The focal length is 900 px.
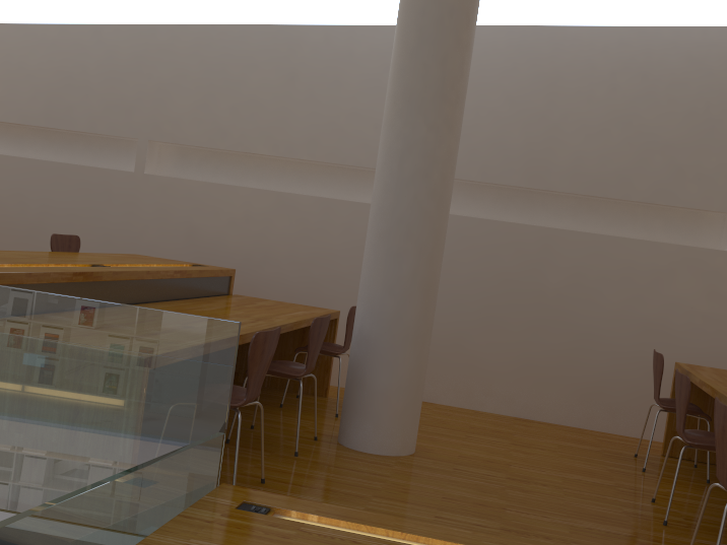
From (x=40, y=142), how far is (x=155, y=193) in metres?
1.21

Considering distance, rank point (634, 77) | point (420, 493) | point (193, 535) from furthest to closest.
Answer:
point (634, 77) → point (420, 493) → point (193, 535)

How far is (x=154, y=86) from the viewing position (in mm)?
6947

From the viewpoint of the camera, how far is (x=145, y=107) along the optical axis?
6.96 metres

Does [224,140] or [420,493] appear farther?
[224,140]

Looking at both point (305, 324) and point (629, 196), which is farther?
point (629, 196)

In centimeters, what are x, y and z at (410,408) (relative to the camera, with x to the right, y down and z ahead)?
(25, 72, 478)

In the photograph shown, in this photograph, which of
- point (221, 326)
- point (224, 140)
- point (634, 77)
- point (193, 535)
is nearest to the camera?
point (193, 535)

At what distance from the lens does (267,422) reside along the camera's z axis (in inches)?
202

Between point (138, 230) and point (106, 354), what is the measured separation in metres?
4.07

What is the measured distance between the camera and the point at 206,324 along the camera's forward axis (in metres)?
3.02

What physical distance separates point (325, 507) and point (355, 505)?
0.89 metres

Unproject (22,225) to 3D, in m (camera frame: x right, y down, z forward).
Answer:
(-2.71, -0.37, 7.16)

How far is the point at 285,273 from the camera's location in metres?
6.77

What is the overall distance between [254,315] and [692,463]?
2.93m

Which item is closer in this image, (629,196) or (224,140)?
(629,196)

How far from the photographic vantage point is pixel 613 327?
6.33 metres

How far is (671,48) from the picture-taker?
6.25 m

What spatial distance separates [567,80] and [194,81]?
9.13ft

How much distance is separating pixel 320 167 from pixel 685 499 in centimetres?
362

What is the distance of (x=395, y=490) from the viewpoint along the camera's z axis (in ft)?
13.4

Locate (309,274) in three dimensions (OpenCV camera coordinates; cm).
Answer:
(-41, 2, 674)

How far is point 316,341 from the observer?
4554mm
